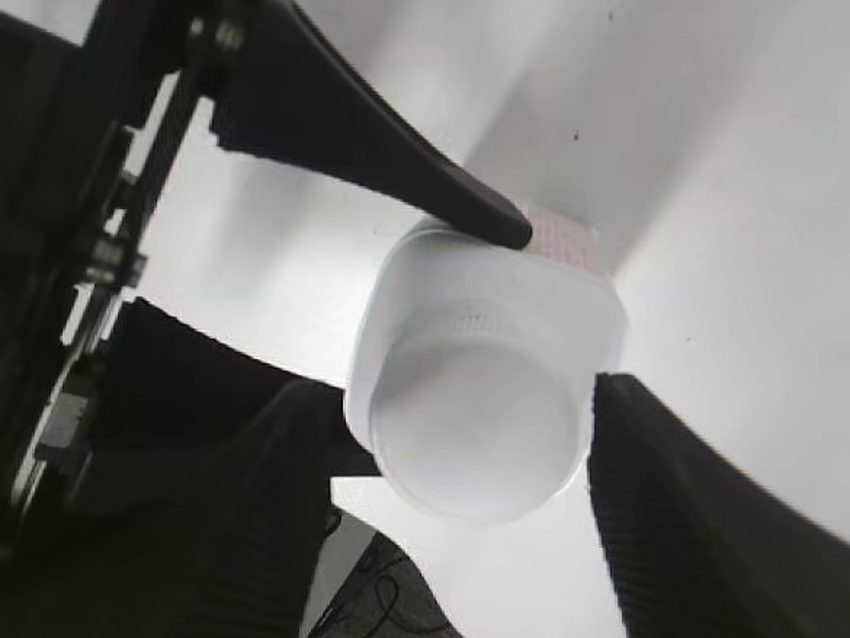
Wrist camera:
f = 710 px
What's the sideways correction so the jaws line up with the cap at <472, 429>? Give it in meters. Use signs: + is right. 0.002
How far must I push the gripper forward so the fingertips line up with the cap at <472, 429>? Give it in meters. 0.008
